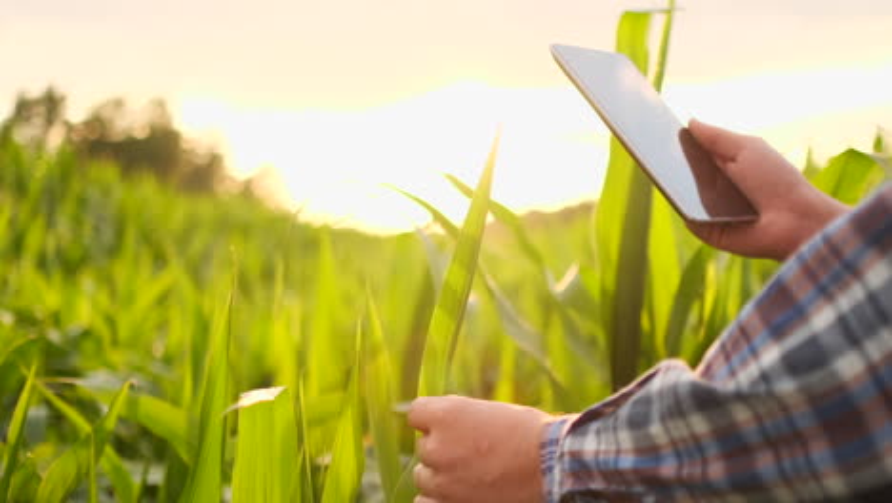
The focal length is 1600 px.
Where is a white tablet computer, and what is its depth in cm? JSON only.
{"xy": [654, 136], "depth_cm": 129.9}
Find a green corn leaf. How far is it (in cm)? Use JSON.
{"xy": [626, 229], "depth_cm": 159.7}
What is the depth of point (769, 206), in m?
1.30
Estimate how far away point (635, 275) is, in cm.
160.3
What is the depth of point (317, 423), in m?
1.54
